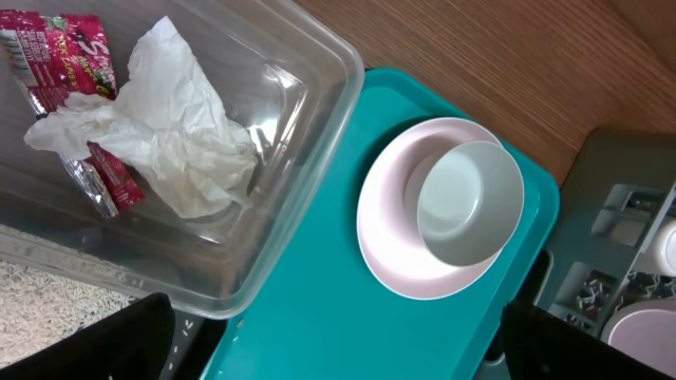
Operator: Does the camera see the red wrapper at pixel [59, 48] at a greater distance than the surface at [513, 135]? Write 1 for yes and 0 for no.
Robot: 0
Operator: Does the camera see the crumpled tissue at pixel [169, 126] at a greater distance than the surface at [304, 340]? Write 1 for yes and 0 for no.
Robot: 0
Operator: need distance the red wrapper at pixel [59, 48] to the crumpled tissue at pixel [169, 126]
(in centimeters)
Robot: approx. 8.0 centimeters
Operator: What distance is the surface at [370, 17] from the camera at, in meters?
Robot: approx. 0.308 meters
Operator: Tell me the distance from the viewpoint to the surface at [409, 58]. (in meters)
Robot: approx. 0.327 meters
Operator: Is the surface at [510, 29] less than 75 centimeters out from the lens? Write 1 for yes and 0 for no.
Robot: 1
